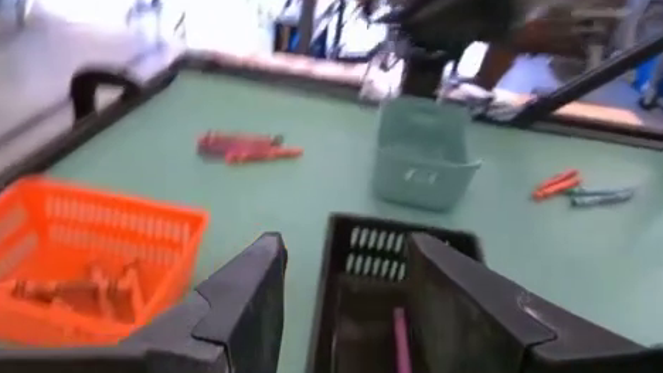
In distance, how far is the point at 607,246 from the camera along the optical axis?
44.6cm

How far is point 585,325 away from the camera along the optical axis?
6.6cm

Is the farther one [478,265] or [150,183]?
[150,183]

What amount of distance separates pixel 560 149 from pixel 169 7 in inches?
145.81

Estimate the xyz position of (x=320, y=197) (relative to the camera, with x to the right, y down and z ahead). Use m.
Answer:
(-0.011, 0.011, 0.460)

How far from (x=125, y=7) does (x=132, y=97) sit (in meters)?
3.72

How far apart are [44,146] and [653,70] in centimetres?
375.9

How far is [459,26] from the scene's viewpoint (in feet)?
1.04

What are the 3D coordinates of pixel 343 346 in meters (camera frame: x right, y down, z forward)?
(0.007, 0.107, 0.311)

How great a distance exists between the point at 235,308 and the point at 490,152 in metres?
0.55

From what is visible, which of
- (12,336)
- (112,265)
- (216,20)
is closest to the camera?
(12,336)

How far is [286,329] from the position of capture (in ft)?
1.05

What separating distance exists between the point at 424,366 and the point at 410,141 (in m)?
0.31

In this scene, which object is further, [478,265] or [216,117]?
[216,117]

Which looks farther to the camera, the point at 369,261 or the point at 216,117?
the point at 216,117

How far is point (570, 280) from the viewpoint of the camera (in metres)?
0.40

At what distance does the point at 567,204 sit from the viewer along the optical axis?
0.50 metres

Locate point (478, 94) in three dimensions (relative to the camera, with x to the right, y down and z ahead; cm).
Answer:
(21.3, -13.5, 68.2)

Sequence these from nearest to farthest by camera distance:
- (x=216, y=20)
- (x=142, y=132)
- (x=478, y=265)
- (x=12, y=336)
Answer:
(x=478, y=265) < (x=12, y=336) < (x=142, y=132) < (x=216, y=20)

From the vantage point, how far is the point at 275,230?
0.41 metres

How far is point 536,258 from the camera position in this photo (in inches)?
16.56

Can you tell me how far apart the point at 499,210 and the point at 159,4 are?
3.84 metres

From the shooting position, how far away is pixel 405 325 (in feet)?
1.09
